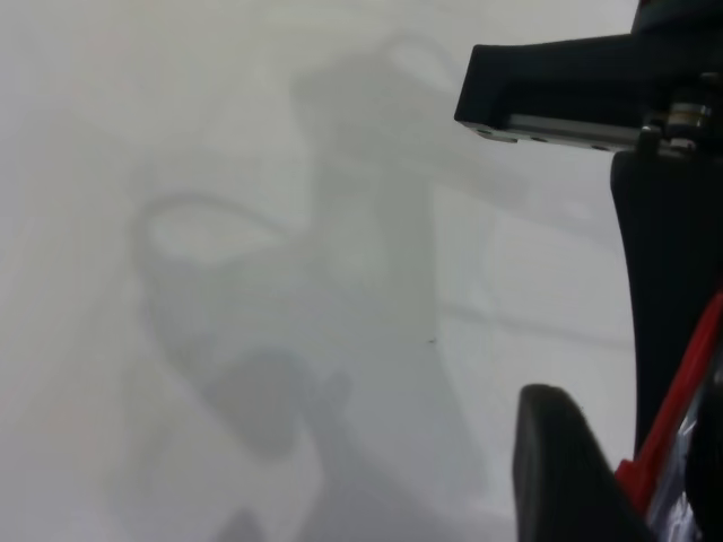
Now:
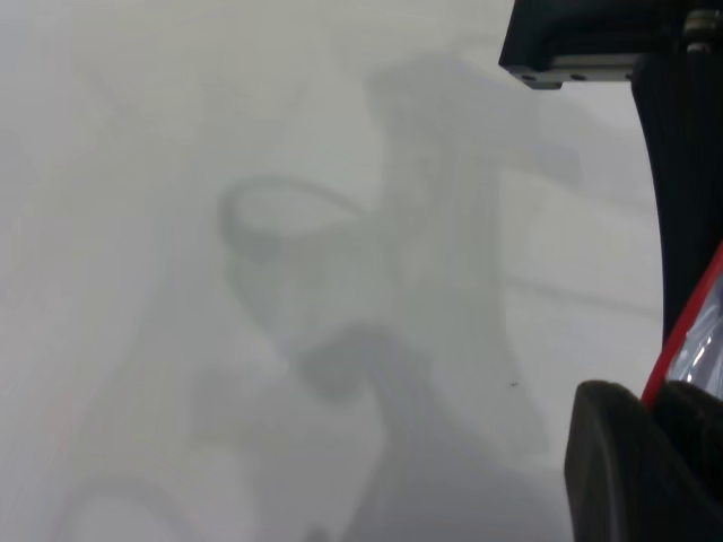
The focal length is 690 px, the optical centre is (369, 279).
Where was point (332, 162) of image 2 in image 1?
[247, 116]
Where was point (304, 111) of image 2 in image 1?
[219, 61]
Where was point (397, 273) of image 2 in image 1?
[308, 235]
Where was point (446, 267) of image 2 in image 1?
[359, 232]
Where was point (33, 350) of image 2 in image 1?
out of view
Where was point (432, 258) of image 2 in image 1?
[345, 222]
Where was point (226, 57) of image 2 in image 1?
out of view
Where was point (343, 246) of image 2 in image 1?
[254, 204]
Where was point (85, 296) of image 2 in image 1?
out of view
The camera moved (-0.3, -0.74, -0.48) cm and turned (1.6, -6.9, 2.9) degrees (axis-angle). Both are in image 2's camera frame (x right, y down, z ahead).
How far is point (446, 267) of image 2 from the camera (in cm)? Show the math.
In image 1: (359, 232)
Lens distortion: small
With the camera's turn undone = (359, 232) rotated by (-1.6, 6.9, -2.9) degrees = (440, 250)
Shift in y = 250 - 267 = -17 px
Pixels from centre = 250 - 279 = -29 px
Depth = (focal length × move down - pixels from centre × move ahead) / shift = (690 × (-0.74) - (-29) × (-0.48)) / (-17) = (-510.6 - 13.92) / (-17) = -524.52 / (-17) = 30.9 cm
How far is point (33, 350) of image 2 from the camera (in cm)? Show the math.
In image 1: out of view, so can't triangulate
Depth by eye ≈ 24.1 cm
